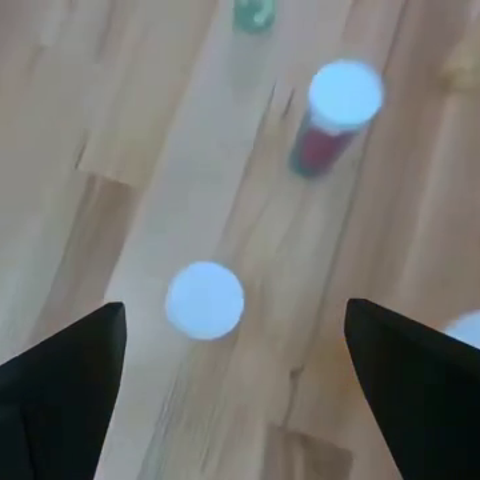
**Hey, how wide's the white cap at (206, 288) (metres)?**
It's about 0.026 m across.

